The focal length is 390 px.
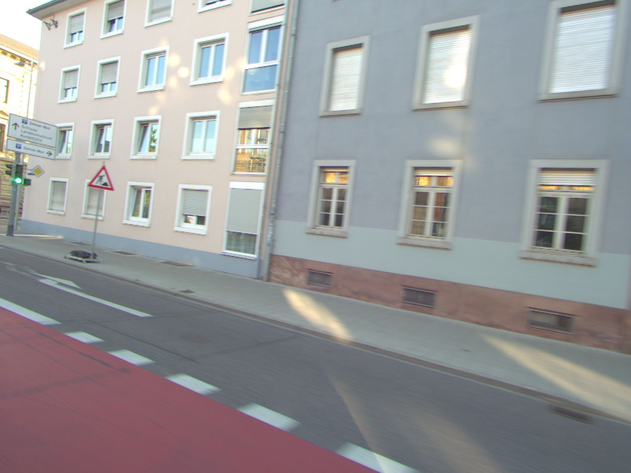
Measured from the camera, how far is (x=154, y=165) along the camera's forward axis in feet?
51.5

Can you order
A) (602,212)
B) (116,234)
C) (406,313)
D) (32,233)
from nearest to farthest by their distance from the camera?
(602,212), (406,313), (116,234), (32,233)

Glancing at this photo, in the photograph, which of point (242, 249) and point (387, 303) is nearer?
point (387, 303)

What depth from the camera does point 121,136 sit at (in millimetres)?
16916

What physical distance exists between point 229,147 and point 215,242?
3.22m

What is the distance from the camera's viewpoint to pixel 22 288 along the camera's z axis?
24.8ft

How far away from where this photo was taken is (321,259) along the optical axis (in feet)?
37.5

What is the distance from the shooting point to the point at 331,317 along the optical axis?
828 centimetres

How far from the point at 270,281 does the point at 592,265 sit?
8389 mm

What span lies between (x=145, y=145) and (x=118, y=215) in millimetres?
3274

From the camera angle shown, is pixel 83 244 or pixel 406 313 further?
pixel 83 244

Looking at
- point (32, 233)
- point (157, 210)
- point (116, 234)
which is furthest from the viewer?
point (32, 233)

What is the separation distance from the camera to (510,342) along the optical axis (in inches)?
305

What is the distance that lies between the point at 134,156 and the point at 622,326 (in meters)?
17.0

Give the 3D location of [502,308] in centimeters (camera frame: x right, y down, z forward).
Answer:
(424, 156, 877)

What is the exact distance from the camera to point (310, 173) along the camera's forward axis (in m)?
11.8

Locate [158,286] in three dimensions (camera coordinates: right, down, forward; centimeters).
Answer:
(-389, 119, 962)

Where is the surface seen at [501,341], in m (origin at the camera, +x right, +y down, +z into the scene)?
(3.71, 2.04, 7.72)

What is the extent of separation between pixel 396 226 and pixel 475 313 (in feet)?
9.22

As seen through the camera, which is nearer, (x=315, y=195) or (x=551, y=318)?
(x=551, y=318)

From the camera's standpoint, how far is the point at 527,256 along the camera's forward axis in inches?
337

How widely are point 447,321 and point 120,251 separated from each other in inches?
534

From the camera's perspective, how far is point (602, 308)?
7805 mm
